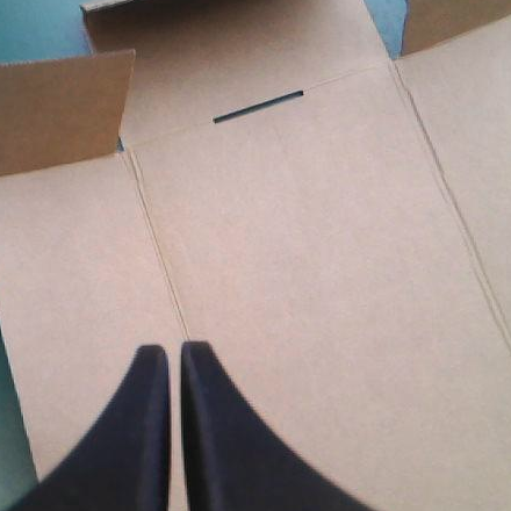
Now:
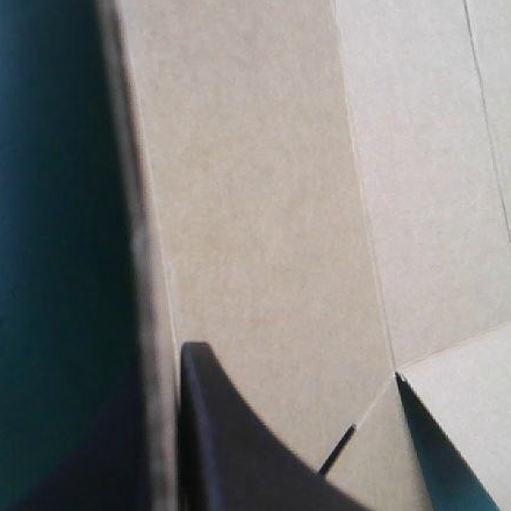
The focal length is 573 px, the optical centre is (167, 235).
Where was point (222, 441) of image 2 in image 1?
on the gripper
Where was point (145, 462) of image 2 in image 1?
on the gripper
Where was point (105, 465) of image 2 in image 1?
on the gripper
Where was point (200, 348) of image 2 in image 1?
on the gripper
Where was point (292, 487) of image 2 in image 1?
on the gripper
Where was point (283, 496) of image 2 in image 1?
on the gripper
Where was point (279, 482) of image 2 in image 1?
on the gripper
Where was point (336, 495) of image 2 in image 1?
on the gripper
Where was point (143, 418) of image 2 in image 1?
on the gripper
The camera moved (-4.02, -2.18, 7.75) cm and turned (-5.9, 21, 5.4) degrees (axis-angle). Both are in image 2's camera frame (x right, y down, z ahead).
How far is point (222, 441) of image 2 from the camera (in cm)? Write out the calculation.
Match in image 1: it moves with the camera, so can't triangulate
Depth by eye ≈ 8.0 cm
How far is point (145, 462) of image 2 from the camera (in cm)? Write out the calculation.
Match in image 1: it moves with the camera, so can't triangulate
Depth by eye ≈ 7.5 cm
